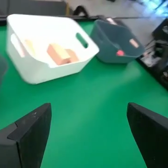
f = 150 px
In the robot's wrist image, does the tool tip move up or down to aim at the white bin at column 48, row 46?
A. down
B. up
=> B. up
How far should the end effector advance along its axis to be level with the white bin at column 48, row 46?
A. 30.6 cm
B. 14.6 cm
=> A. 30.6 cm
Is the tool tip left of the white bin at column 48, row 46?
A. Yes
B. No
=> B. No
